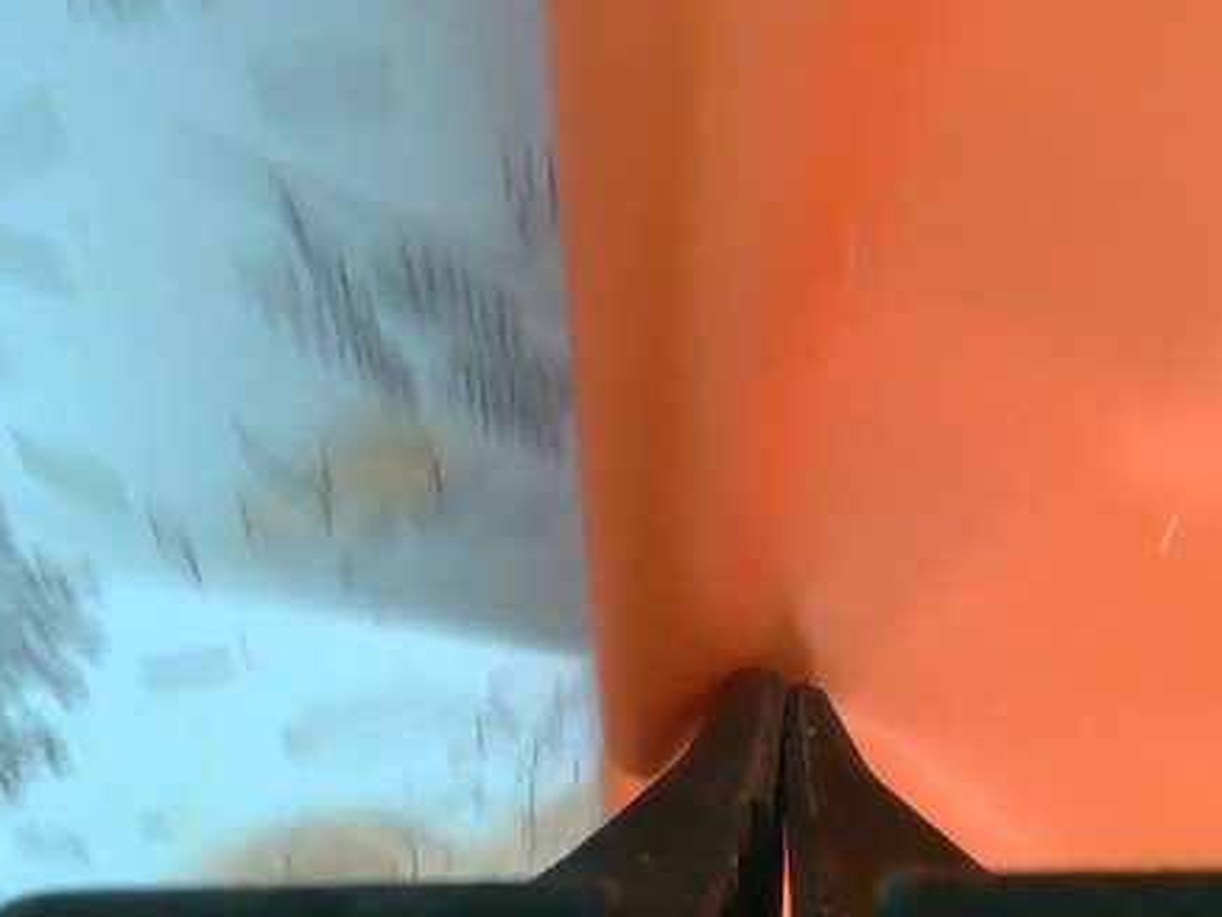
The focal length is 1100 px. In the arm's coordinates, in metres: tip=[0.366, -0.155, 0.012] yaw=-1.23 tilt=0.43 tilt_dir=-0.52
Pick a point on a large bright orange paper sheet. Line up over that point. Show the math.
Large bright orange paper sheet: at (1128, 300)
Where the gripper would land: (781, 698)
Error right in the picture ≈ 0.041 m
Error up in the picture ≈ 0.052 m
Picture right, in the arm's axes = (cos(yaw), sin(yaw)) = (cos(-1.23), sin(-1.23)) = (0.334, -0.942)
Picture up, in the arm's axes = (-sin(yaw), cos(yaw)) = (0.942, 0.334)
Move = error right × picture right + error up × picture up = 0.041 × (0.334, -0.942) + 0.052 × (0.942, 0.334) = (0.063, -0.021) m
New position = tip + move = (0.366, -0.155) + (0.063, -0.021) = (0.429, -0.176) m
Length of the move = √(0.063² + (-0.021)²) = 0.066 m
Lined up to begin with (within 0.02 m)? 0.066 ≥ 0.02, so no
